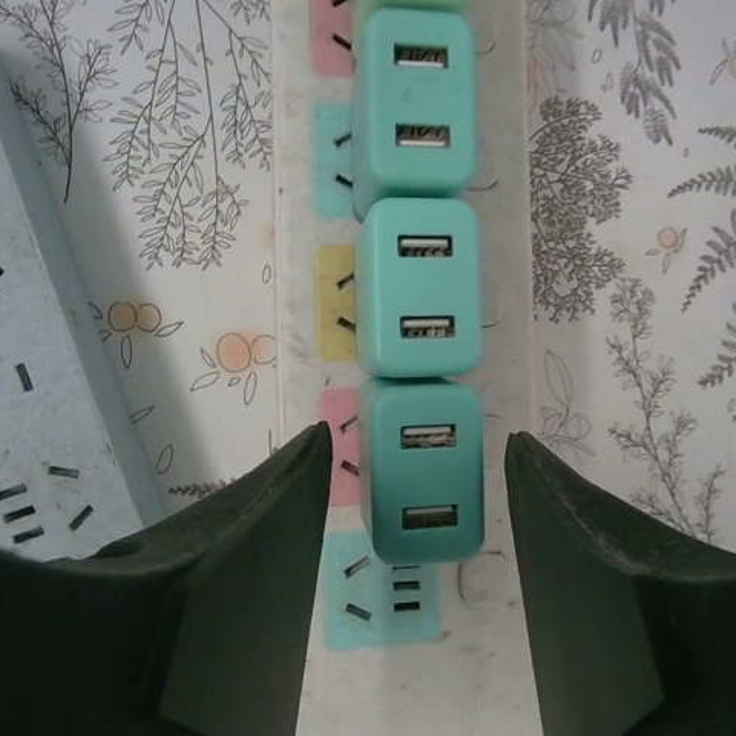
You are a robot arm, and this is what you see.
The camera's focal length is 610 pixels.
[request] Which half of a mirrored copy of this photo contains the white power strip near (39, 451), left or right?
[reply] right
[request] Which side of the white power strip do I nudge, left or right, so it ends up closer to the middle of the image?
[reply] left
